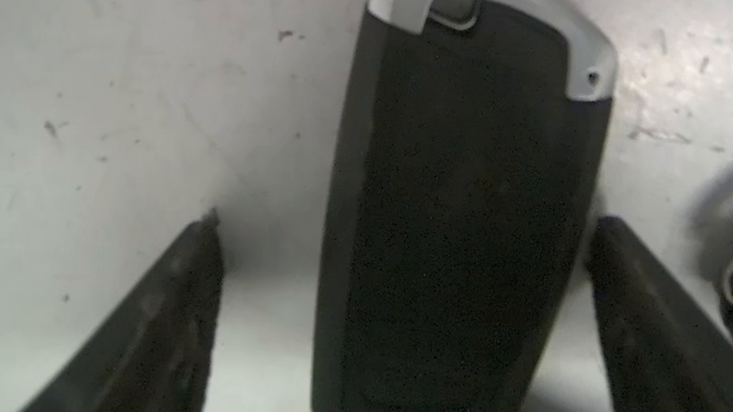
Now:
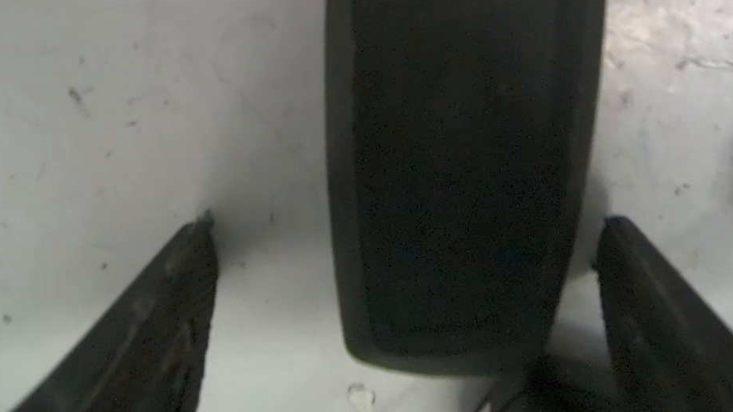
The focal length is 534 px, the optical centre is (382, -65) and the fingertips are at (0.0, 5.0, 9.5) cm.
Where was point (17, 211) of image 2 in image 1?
out of view
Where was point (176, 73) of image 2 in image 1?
[148, 112]
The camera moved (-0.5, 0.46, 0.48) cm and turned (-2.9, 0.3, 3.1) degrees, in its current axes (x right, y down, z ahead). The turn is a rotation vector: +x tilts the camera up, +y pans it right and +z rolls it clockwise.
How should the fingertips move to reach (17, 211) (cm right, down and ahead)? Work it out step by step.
In image 1: out of view, so can't triangulate
Estimated depth ≈ 9.2 cm
Right of the camera ≈ -6.4 cm
Down from the camera ≈ 4.5 cm
Offset = (right, down, depth) - fingertips = (-6.4, 4.5, 9.2) - (0.0, 5.0, 9.5) = (-6.4, -0.5, -0.3) cm
Would closing now pinch that exact spot? no
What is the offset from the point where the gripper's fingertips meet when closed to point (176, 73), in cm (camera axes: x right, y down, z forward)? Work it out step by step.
In image 1: (148, 112)
Lens distortion: small, but non-square pixels can throw off triangulation
Estimated depth ≈ 8.6 cm
Right of the camera = (x - centre x) × depth / focal length = (176 - 382) × 8.6 / 534 = -3.3 cm
Down from the camera = (y - centre y) × depth / focal length = (73 - (-65)) × 8.6 / 534 = 2.2 cm
Offset = (right, down, depth) - fingertips = (-3.3, 2.2, 8.6) - (0.0, 5.0, 9.5) = (-3.3, -2.8, -0.9) cm
Would closing now pinch that exact spot? no
